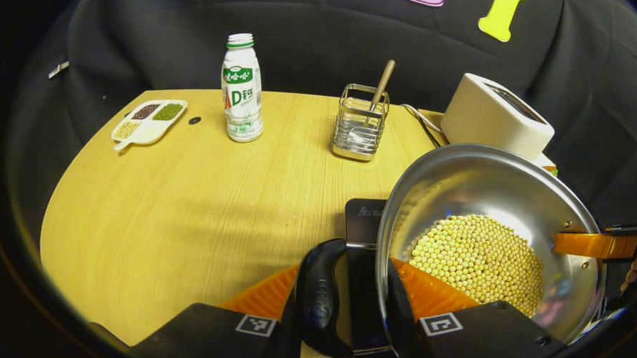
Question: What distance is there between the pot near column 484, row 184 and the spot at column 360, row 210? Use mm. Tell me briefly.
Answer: Around 146 mm, point to point.

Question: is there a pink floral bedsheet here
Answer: No.

